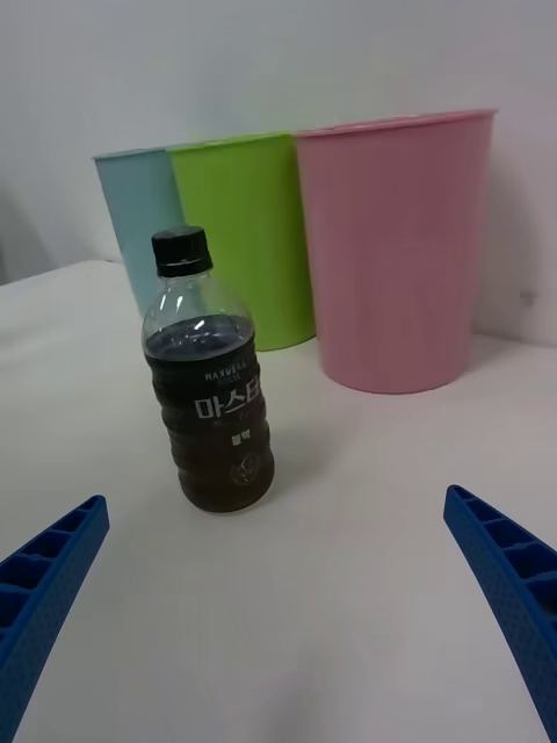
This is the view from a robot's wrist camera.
* **greater camera distance (the pink bin at x=400, y=250, the small PET bottle):** the pink bin
* **real length of the small PET bottle:** 18.5 cm
* **the small PET bottle physical width:** 6.5 cm
* **Euclidean distance the small PET bottle at x=210, y=372 to the light blue bin at x=137, y=226:** 40.3 cm
* **nearer of the light blue bin at x=137, y=226 and the lime green bin at x=245, y=238:** the lime green bin
